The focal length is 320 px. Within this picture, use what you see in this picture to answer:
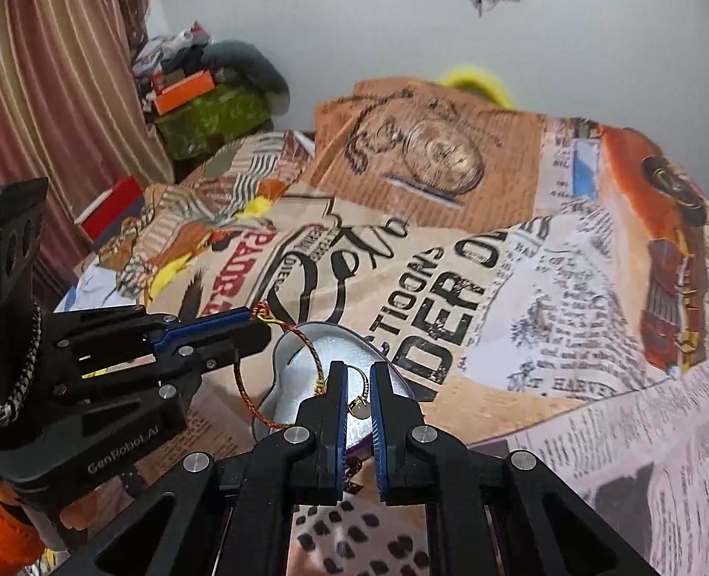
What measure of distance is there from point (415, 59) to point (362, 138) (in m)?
0.938

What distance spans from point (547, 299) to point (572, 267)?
51 mm

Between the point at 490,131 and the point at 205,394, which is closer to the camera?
the point at 205,394

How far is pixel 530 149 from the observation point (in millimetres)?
480

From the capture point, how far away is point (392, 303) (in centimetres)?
25.9

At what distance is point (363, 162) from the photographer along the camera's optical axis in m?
0.454

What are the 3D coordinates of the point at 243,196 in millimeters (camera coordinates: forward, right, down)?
(837, -311, -258)

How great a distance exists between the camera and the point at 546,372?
0.615 ft

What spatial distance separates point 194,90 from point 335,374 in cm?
149.7

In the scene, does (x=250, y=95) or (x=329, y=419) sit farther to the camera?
(x=250, y=95)

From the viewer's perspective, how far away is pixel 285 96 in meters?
1.430

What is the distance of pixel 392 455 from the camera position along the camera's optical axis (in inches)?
2.86

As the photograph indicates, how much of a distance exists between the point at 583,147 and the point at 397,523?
652mm

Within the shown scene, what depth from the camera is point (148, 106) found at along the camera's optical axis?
46.22 inches

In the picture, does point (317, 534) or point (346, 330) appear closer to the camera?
point (317, 534)

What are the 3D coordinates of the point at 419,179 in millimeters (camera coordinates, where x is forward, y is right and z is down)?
(439, 94, -156)

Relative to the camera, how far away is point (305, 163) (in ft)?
2.875

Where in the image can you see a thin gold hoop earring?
[359, 401]
